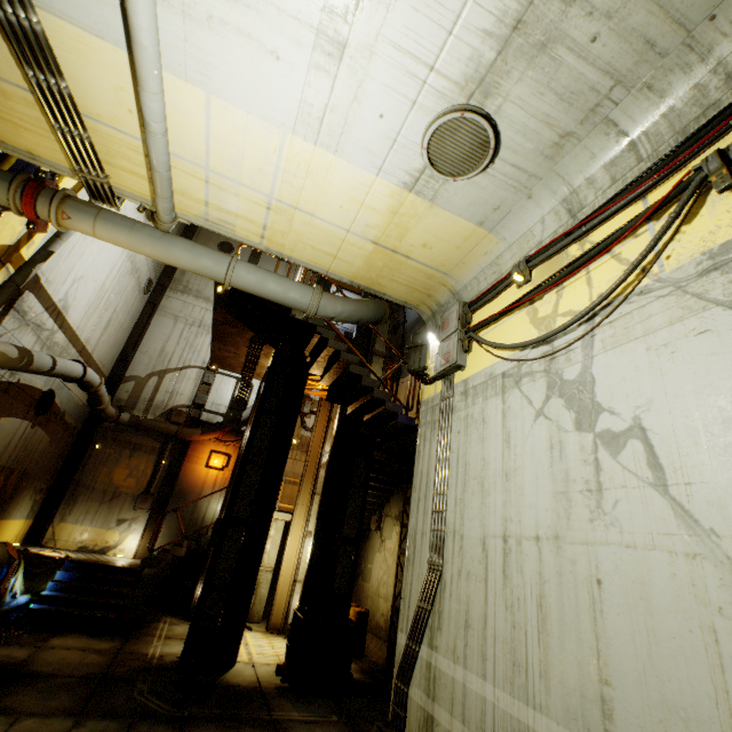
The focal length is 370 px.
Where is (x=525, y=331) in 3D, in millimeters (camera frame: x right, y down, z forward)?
(1917, -419, 4398)

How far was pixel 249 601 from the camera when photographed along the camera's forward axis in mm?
9148

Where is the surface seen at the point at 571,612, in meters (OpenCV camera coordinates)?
(1.61, 1.93, 2.87)

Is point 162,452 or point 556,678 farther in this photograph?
point 162,452

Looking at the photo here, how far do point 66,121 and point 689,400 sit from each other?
23.0 feet

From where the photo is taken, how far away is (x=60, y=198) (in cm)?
537

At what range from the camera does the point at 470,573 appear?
401 centimetres

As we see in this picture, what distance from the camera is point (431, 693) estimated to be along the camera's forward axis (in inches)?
157

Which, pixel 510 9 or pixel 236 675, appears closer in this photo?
pixel 510 9

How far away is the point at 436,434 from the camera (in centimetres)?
557

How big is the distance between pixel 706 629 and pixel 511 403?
7.86 feet

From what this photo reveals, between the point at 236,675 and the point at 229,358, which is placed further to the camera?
the point at 229,358

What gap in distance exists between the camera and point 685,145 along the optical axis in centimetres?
311

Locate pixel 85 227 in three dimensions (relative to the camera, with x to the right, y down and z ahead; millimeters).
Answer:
(-4264, -2111, 5559)

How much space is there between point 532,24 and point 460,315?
3314 mm

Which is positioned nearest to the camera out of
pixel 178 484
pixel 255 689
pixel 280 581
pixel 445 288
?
pixel 445 288

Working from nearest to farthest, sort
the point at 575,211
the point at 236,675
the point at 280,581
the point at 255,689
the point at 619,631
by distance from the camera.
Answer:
1. the point at 619,631
2. the point at 575,211
3. the point at 255,689
4. the point at 236,675
5. the point at 280,581

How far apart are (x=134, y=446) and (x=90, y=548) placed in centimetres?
371

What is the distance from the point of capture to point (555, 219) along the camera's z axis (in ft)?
14.6

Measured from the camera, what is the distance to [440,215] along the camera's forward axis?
5.00 meters

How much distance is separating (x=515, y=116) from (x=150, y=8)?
3549 millimetres

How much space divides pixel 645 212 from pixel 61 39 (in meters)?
6.01

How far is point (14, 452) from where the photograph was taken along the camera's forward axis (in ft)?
33.3
